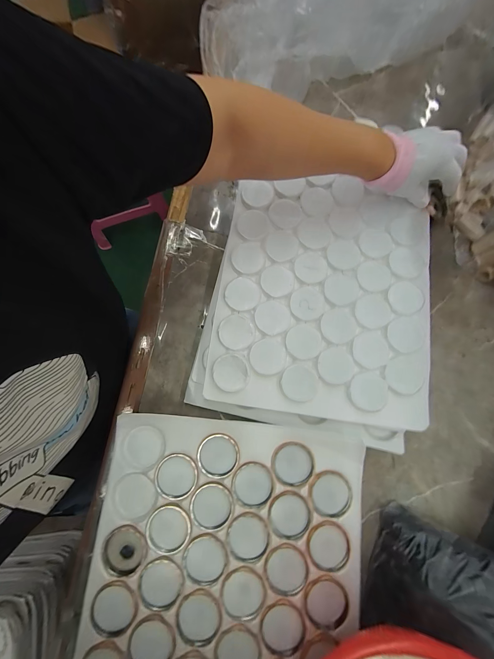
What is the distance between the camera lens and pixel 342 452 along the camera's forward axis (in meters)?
0.310

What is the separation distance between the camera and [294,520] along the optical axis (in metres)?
0.302

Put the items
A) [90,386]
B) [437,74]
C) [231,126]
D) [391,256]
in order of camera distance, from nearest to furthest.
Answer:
[231,126] < [90,386] < [391,256] < [437,74]

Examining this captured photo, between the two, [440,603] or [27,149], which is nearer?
[27,149]

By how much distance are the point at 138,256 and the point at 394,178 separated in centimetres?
99.3

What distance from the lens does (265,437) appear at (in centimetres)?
31.9

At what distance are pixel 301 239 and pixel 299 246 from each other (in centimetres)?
1.3

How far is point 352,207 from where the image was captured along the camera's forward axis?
1.328 feet

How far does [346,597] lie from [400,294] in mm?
381

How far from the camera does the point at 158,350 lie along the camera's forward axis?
37.5 centimetres

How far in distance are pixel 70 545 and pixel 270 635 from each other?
0.463 metres

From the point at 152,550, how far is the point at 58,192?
1.202ft

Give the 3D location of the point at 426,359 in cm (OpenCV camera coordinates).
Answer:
(24.6, 4.1, 34.9)

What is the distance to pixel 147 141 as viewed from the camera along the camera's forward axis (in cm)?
18.9

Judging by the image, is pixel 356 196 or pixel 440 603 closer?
pixel 440 603

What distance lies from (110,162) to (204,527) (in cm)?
37.3

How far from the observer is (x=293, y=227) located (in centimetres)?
39.7

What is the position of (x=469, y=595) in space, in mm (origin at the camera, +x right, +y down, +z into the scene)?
(226, 270, 258)

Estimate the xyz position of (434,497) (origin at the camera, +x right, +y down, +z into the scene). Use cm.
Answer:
(25.5, 22.8, 34.5)

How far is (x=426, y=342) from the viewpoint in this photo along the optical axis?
0.355 m

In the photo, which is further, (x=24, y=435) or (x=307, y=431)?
(x=307, y=431)

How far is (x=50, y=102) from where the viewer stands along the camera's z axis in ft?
0.455

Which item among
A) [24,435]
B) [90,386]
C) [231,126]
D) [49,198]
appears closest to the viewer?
[49,198]
